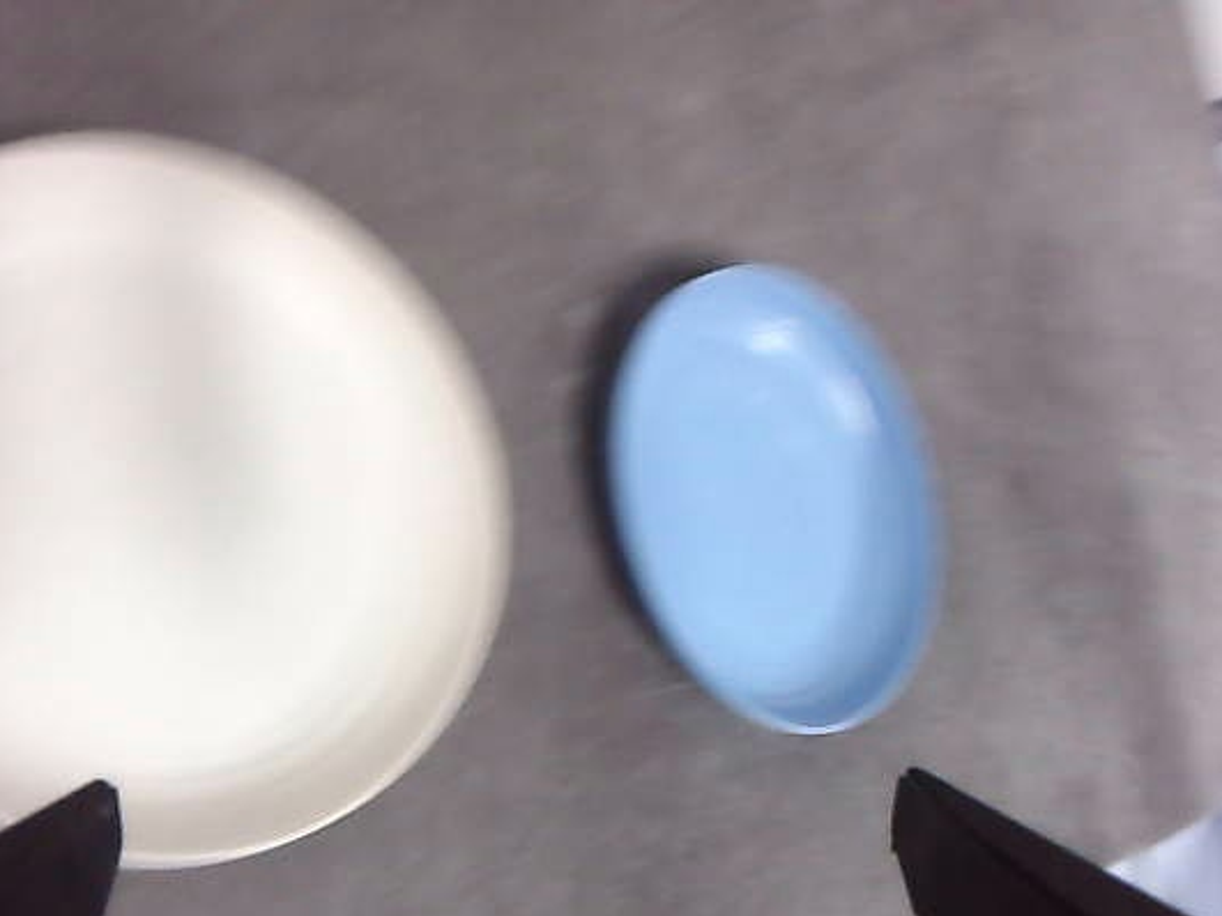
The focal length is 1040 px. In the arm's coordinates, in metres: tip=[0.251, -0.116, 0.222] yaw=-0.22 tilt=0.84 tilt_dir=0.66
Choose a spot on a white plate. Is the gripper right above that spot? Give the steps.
White plate: at (130, 484)
Spot straight below the gripper: (85, 819)
Gap right in the picture ≈ 0.001 m
Gap up in the picture ≈ 0.095 m
Picture right, in the arm's axes = (cos(yaw), sin(yaw)) = (cos(-0.22), sin(-0.22)) = (0.976, -0.218)
Picture up, in the arm's axes = (-sin(yaw), cos(yaw)) = (0.218, 0.976)
Move = gap right · picture right + gap up · picture up = 0.001 · (0.976, -0.218) + 0.095 · (0.218, 0.976) = (0.022, 0.093) m
Goal = tip + move = (0.251, -0.116) + (0.022, 0.093) = (0.273, -0.023) m
Length of the move = √(0.022² + 0.093²) = 0.096 m
Lined up (within 0.02 m)? 0.096 ≥ 0.02, so no
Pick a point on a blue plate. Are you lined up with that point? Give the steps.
Blue plate: at (776, 493)
Spot straight below the gripper: (85, 819)
Gap right in the picture ≈ 0.278 m
Gap up in the picture ≈ 0.139 m
Picture right, in the arm's axes = (cos(yaw), sin(yaw)) = (cos(-0.22), sin(-0.22)) = (0.976, -0.218)
Picture up, in the arm's axes = (-sin(yaw), cos(yaw)) = (0.218, 0.976)
Move = gap right · picture right + gap up · picture up = 0.278 · (0.976, -0.218) + 0.139 · (0.218, 0.976) = (0.302, 0.075) m
Goal = tip + move = (0.251, -0.116) + (0.302, 0.075) = (0.553, -0.041) m
Length of the move = √(0.302² + 0.075²) = 0.311 m
Lined up (within 0.02 m)? 0.311 ≥ 0.02, so no
